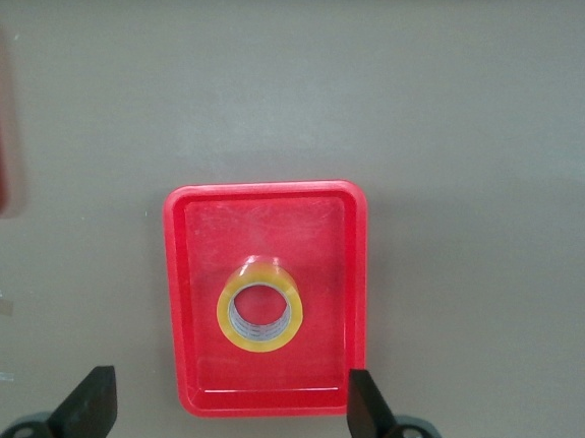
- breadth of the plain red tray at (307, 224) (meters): 0.26
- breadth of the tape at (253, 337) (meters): 0.11
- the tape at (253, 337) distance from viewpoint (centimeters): 53
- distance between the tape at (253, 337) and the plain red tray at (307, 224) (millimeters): 170
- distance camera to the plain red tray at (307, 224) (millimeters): 540
